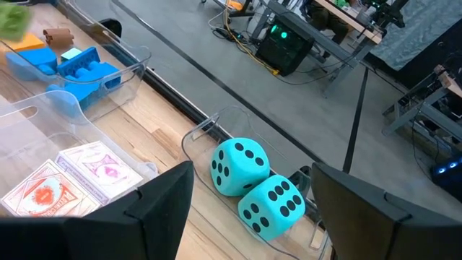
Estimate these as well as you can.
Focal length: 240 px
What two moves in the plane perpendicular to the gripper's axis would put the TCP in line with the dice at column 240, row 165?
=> right 0.4cm; down 13.2cm
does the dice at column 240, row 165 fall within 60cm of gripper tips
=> yep
